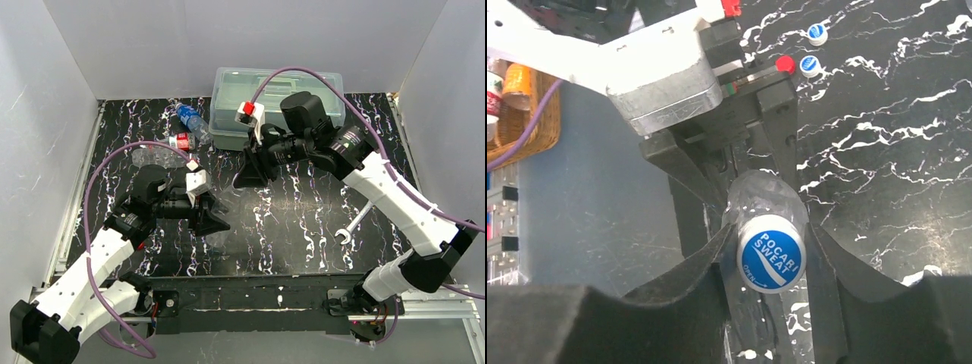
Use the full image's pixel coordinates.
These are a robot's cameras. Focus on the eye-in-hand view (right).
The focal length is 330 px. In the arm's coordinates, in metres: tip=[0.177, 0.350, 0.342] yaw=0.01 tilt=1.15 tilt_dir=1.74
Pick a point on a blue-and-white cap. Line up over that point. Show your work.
Blue-and-white cap: at (771, 253)
Going straight down, the gripper lands at: (772, 227)
Gap right in the image: about 0.005 m
Gap up in the image: about -0.012 m
Image right, in the arm's axes = (cos(yaw), sin(yaw)) = (cos(0.01), sin(0.01)) = (1.000, 0.010)
Image up, in the arm's axes = (-sin(yaw), cos(yaw)) = (-0.010, 1.000)
Move = gap right * image right + gap up * image up = 0.005 * (1.000, 0.010) + (-0.012) * (-0.010, 1.000) = (0.005, -0.012) m
Target = tip + move = (0.177, 0.350) + (0.005, -0.012) = (0.182, 0.338) m
Length of the move = sqrt(0.005^2 + (-0.012)^2) = 0.013 m
Lined up already (within 0.02 m)? 0.013 < 0.02, so yes
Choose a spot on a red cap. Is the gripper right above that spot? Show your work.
Red cap: at (785, 63)
Going straight down, the gripper lands at: (772, 227)
Gap right in the image: about -0.085 m, ignoring height (the point only appears right of the landing spot because of the viewpoint)
Gap up in the image: about 0.302 m
Image right, in the arm's axes = (cos(yaw), sin(yaw)) = (cos(0.01), sin(0.01)) = (1.000, 0.010)
Image up, in the arm's axes = (-sin(yaw), cos(yaw)) = (-0.010, 1.000)
Move = gap right * image right + gap up * image up = -0.085 * (1.000, 0.010) + 0.302 * (-0.010, 1.000) = (-0.088, 0.301) m
Target = tip + move = (0.177, 0.350) + (-0.088, 0.301) = (0.089, 0.651) m
Length of the move = sqrt((-0.088)^2 + 0.301^2) = 0.314 m
Lined up (within 0.02 m)? 0.314 >= 0.02, so no
